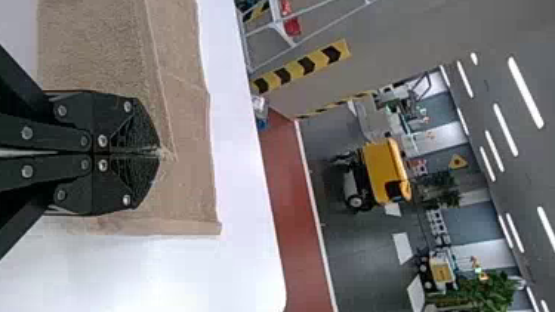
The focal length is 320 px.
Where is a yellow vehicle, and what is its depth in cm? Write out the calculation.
Location: (376, 185)
Endpoints: (365, 145), (381, 205)
Span in pixels = √((381 − 365)² + (205 − 145)²) = 62 px
Real span ≈ 75.2 cm
Distance from the camera = focal length × real span / span in pixels = 320 × 75.2 / 62 = 388.1 cm
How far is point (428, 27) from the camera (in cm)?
201.5
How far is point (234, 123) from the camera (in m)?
0.533
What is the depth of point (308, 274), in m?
2.477
